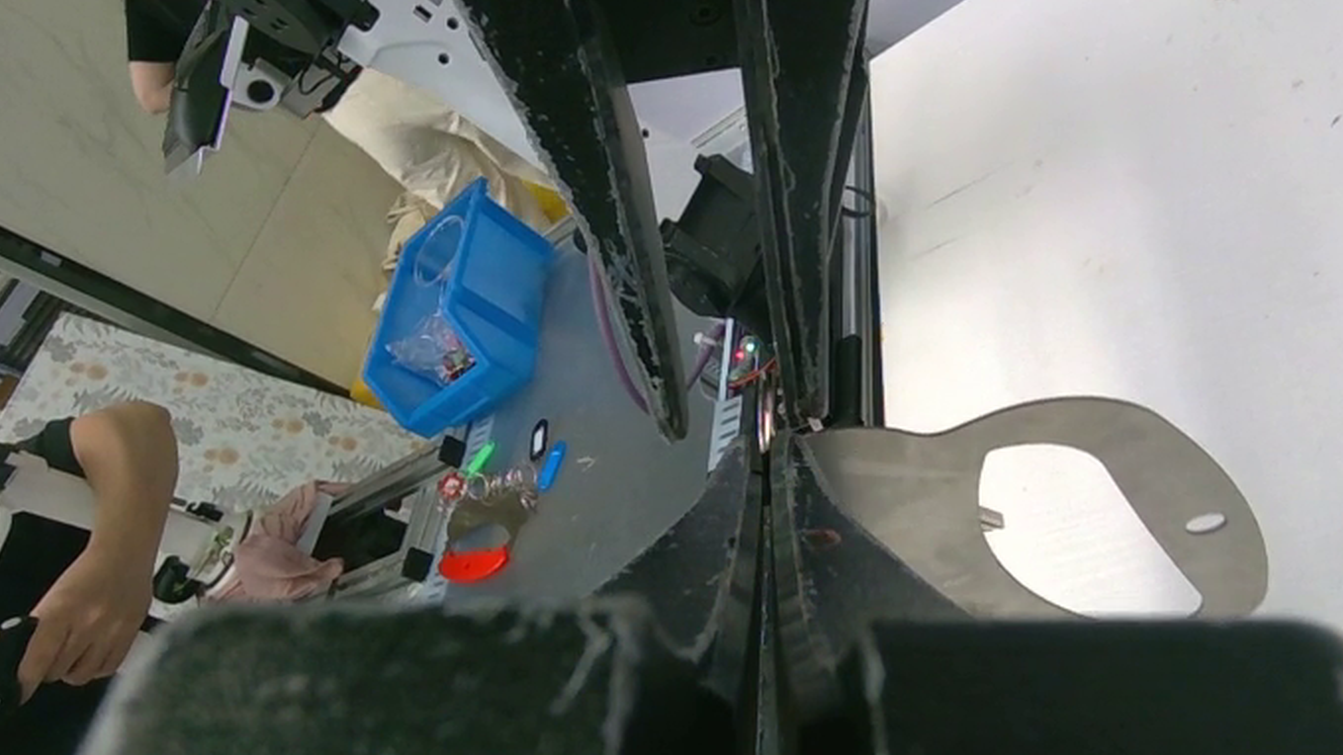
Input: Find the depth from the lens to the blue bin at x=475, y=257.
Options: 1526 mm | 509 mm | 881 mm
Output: 881 mm
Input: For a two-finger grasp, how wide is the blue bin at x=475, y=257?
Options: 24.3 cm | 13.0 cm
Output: 24.3 cm
